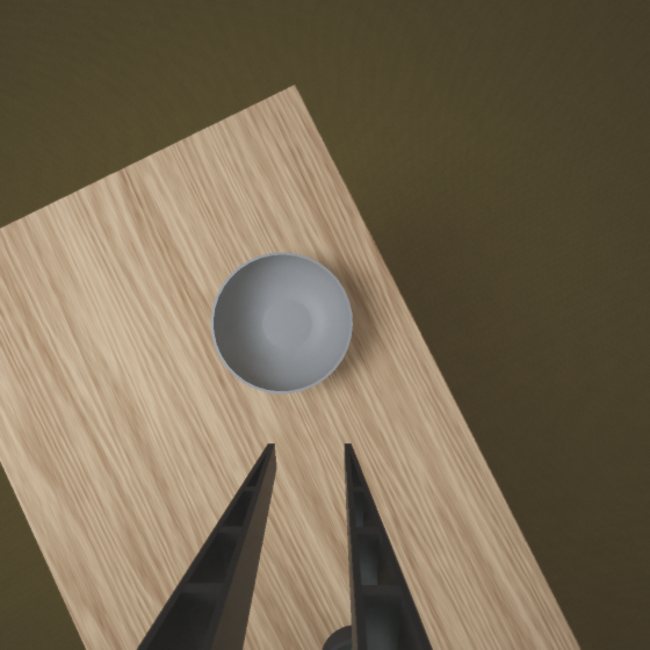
In this wrist-cam shot, is the bowl at pixel (281, 323) right of the fingers? Yes or no?
Answer: no
Which horizontal and vertical shift centers the end effector on point (211, 519)? No need to be exact. Tell me briefly.
Answer: Go 0.14 meters to the left and 0.28 meters down.
Is point (201, 426) sitting left or right of the fingertips? Tell me briefly.
Answer: That's left.
How far does point (177, 405) sit to either side of the jaws? No need to be exact. Tell me briefly.
Answer: Close to 0.19 meters to the left.
